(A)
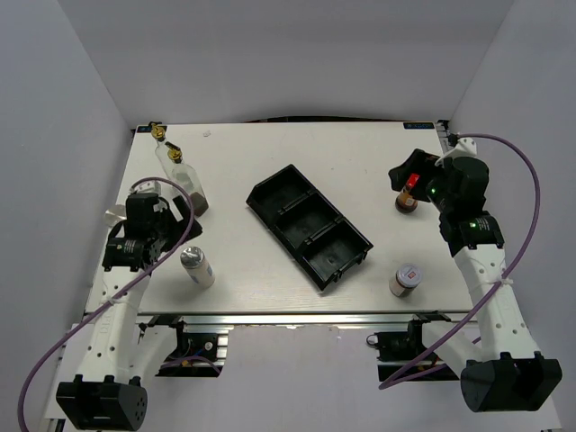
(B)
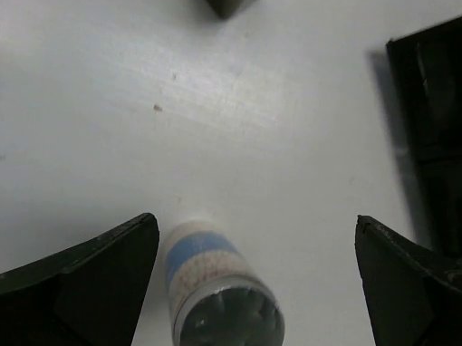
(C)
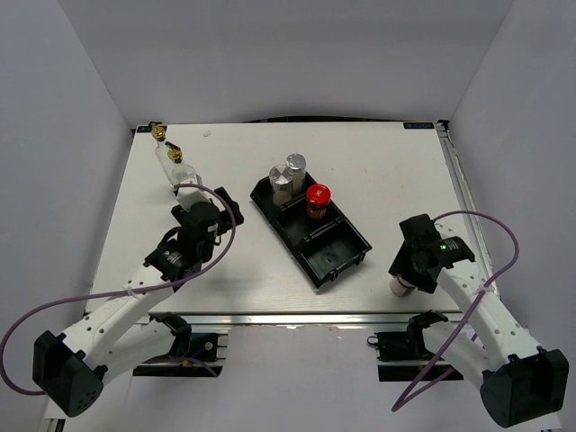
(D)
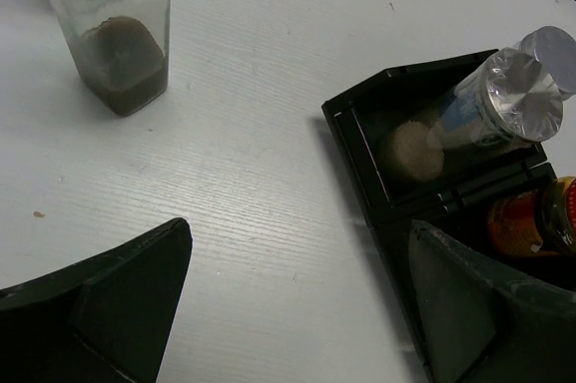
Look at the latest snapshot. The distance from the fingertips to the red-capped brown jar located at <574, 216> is 24 centimetres.
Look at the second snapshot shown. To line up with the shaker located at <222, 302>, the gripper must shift left.
